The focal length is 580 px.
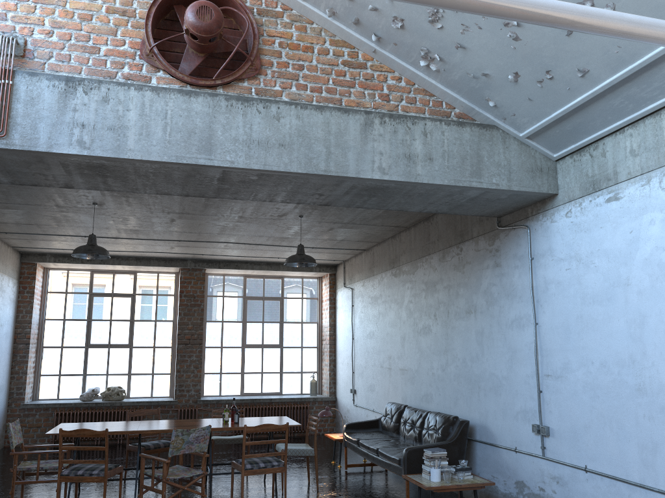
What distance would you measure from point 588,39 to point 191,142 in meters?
3.26

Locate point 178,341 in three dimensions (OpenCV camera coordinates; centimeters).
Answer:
(-336, 202, 1259)

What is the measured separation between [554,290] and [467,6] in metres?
4.37

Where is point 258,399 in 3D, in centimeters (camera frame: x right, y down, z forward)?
(-163, 333, 1275)

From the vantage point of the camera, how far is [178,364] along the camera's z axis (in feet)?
41.1

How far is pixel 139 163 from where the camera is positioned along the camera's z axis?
4.87 metres

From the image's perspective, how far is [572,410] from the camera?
550 centimetres

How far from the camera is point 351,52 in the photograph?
5.61 meters

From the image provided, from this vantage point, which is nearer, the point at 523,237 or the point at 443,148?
the point at 443,148

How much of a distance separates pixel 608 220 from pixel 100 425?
6.55 meters

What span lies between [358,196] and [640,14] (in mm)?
2917

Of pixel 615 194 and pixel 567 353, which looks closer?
pixel 615 194

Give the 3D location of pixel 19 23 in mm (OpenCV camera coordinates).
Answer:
(-2615, -1892, 4815)

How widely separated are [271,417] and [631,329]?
527 centimetres

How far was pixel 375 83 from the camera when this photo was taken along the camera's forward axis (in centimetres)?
562

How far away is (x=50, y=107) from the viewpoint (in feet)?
15.3

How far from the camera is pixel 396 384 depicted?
9.78 meters

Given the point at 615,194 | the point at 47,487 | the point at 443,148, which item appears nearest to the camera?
the point at 615,194

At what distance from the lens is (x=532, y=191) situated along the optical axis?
227 inches

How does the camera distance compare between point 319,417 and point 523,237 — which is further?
point 319,417

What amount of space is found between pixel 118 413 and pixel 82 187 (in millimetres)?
7853

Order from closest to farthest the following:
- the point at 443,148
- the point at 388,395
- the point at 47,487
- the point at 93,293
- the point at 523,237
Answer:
1. the point at 443,148
2. the point at 523,237
3. the point at 47,487
4. the point at 388,395
5. the point at 93,293

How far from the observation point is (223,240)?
1075 centimetres
